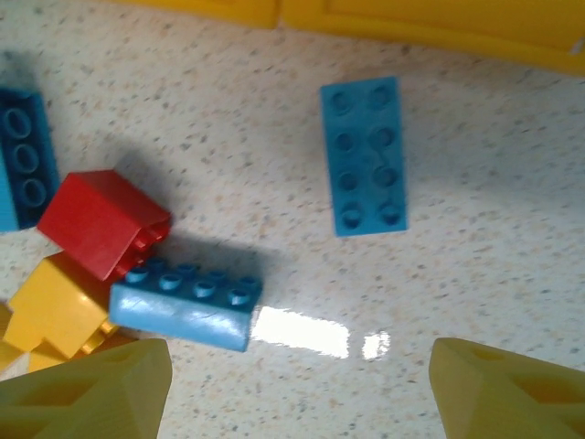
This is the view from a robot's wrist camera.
What's the real length of the small blue brick at (362, 128), longest dimension?
A) 3.8 cm
B) 6.2 cm
B)

Estimate the distance between the camera and the small blue brick at (362, 128).
A) 14.7 cm
B) 24.4 cm
A)

Edge to edge, how wide is the small blue brick at (362, 128)?
A) 3.0 cm
B) 0.6 cm
C) 1.8 cm
D) 1.0 cm
A)

